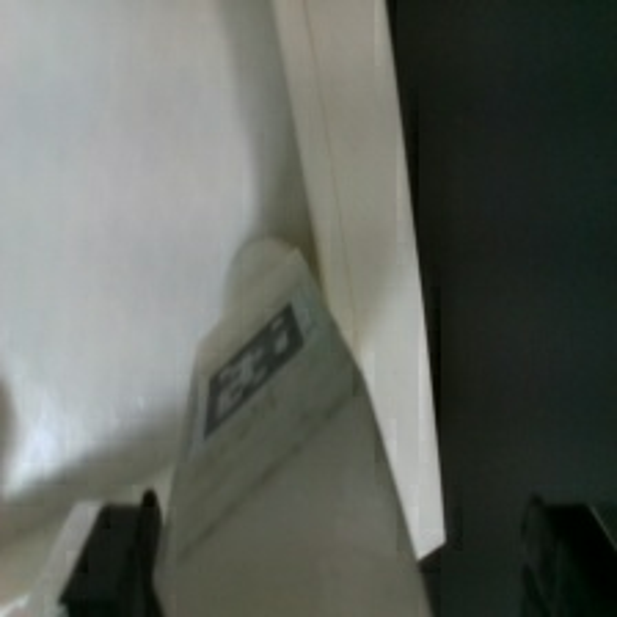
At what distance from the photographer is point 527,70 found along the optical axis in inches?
5.92

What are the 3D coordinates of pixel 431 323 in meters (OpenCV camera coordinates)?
(0.044, 0.004, 0.162)

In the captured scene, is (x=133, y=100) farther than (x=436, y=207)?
No

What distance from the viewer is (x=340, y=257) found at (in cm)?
12.3

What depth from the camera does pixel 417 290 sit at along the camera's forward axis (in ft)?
0.420

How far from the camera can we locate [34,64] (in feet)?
0.421

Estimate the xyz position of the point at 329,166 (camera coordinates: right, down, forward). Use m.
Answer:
(0.004, -0.021, 0.118)

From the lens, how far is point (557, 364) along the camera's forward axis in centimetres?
17.2

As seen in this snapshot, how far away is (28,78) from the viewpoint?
0.422ft

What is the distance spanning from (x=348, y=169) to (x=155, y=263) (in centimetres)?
6.7

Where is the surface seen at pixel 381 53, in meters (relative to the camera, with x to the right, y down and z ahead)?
(0.018, -0.037, 0.115)

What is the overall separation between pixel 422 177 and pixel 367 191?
0.128 ft

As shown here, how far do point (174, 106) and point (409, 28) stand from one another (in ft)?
0.250

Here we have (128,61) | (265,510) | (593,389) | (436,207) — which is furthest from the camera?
(593,389)

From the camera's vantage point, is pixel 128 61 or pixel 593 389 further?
pixel 593 389

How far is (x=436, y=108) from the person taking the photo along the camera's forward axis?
14.8 cm

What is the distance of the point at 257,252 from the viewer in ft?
0.470

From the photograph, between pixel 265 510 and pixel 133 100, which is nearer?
pixel 265 510

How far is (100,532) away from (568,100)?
162mm

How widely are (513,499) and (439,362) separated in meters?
0.051

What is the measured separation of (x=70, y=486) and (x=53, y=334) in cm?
3.1

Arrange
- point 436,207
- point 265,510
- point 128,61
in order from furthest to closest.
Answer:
point 436,207, point 128,61, point 265,510

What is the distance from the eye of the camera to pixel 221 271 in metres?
0.146
